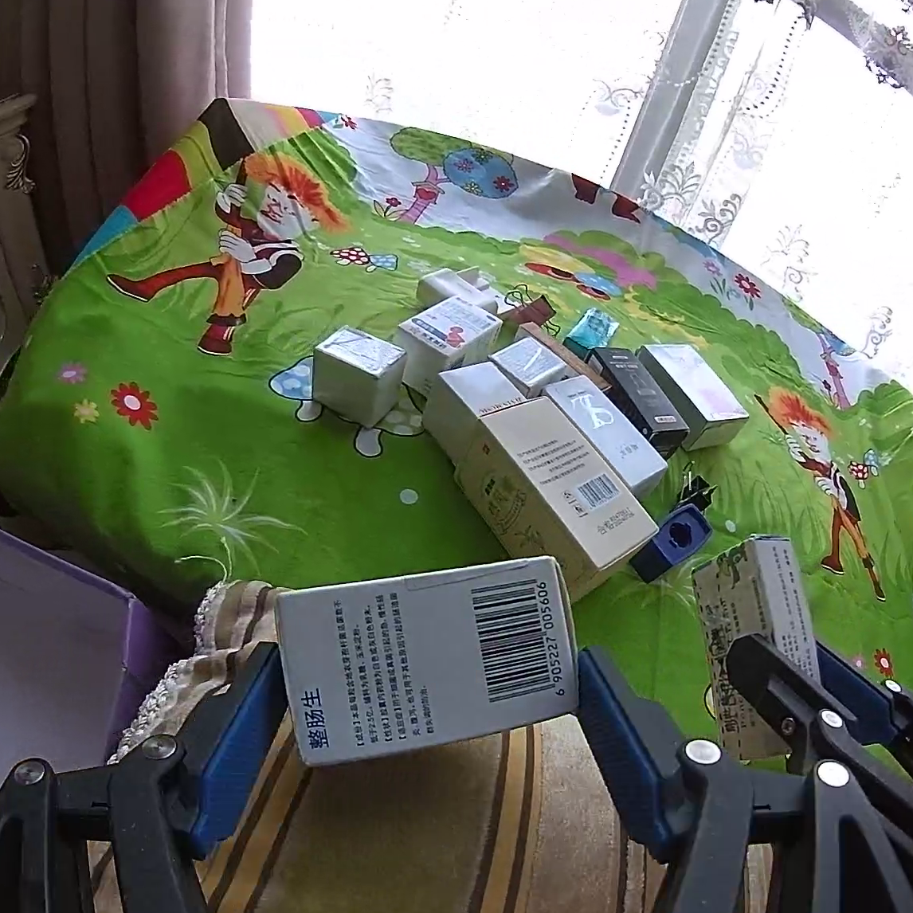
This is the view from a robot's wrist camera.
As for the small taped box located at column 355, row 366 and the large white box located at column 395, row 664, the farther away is the small taped box.
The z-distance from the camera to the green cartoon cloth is 26 cm.
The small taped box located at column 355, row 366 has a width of 5 cm.
